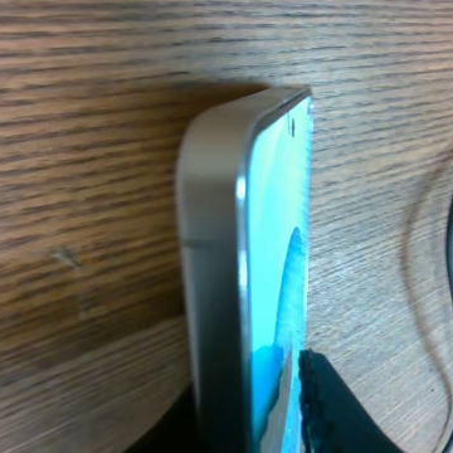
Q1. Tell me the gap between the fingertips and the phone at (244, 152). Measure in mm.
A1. 66 millimetres.

